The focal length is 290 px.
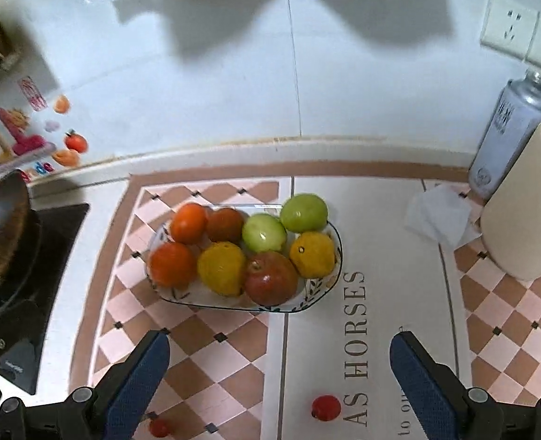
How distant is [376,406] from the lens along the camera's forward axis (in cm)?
26.9

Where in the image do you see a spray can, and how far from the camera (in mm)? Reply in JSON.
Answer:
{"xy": [506, 136], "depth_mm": 311}

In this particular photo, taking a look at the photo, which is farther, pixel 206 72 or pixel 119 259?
pixel 119 259

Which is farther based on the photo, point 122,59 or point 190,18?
point 122,59

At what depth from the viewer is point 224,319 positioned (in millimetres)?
360

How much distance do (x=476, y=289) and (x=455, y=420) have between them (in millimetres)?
371

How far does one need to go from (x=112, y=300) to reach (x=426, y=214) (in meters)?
0.504

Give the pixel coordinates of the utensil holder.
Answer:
(530, 225)

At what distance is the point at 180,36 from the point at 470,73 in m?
0.415

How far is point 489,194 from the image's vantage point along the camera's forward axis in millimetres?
395

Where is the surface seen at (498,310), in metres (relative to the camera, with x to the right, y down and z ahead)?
(0.327, 0.118, 0.304)

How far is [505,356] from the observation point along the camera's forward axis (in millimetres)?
264

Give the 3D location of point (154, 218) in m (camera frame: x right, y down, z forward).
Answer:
(-0.202, -0.006, 0.477)

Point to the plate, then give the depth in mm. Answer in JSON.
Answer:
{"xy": [324, 287], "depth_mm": 343}

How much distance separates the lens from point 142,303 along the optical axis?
38.8cm

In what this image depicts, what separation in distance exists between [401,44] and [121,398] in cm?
44.1

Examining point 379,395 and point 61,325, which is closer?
point 379,395

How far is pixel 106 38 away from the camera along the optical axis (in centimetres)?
31.4

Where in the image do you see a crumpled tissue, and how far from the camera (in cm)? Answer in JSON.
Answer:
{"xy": [438, 216], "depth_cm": 39.3}

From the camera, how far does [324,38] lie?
325 millimetres

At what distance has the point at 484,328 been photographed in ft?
0.969
